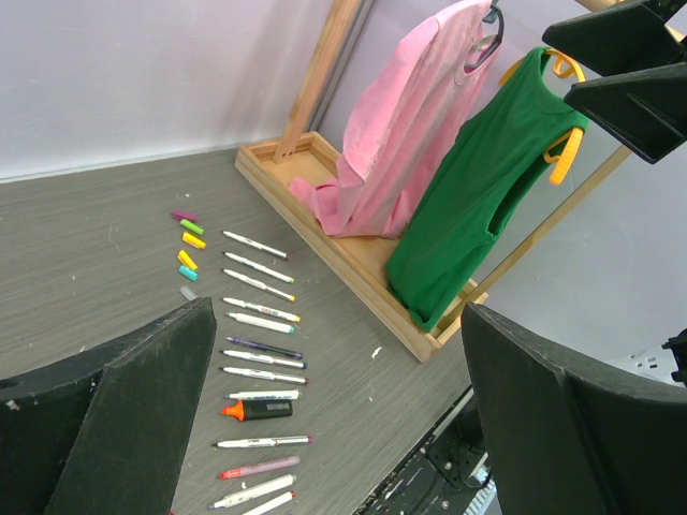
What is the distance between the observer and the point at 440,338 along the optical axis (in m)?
0.75

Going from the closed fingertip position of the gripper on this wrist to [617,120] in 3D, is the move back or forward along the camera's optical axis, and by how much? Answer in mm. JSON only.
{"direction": "forward", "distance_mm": 138}

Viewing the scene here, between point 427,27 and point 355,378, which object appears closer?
point 427,27

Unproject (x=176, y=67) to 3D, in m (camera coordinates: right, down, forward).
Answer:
(-0.295, -0.339, 0.733)

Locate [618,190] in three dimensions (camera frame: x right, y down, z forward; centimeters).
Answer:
(48.1, -12.1, 72.8)

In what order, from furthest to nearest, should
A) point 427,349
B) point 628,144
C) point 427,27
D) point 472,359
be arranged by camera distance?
point 427,349
point 427,27
point 628,144
point 472,359

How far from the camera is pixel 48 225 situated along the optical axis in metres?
0.63

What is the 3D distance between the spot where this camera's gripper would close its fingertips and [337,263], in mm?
665

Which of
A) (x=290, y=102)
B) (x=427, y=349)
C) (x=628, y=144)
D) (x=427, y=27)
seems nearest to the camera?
(x=628, y=144)

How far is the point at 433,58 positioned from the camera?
1.788 ft

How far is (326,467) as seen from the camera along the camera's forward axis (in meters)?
0.58

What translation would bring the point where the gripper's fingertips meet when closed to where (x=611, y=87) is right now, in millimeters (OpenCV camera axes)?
(179, -131, 125)

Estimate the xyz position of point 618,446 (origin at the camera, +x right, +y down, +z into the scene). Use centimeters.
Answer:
(4.3, 2.9, 6.4)

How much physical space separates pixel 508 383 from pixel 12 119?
2.533 feet

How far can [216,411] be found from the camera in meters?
0.56

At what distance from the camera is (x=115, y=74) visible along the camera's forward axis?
2.197 feet

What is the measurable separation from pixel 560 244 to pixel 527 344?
2.678ft

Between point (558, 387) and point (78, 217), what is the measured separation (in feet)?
2.47

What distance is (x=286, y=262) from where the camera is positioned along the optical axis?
78.8 centimetres

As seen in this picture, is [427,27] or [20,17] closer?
[427,27]

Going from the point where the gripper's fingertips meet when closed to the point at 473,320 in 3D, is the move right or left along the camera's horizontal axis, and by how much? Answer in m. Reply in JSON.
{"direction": "right", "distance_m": 0.044}

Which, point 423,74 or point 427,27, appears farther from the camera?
point 423,74

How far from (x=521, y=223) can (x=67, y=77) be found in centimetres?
83.4

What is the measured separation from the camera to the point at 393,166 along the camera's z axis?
2.449ft

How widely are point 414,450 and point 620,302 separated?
0.49 m

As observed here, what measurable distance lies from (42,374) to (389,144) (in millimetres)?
622

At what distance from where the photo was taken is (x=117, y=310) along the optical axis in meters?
0.59
